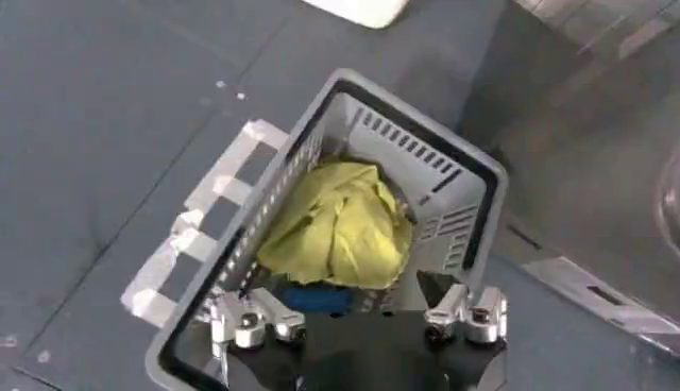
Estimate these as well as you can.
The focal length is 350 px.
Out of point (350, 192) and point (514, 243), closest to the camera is point (350, 192).
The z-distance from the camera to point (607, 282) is 25.3in.
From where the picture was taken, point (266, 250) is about 20.8in away.
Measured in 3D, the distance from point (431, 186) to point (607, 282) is 15.1in.
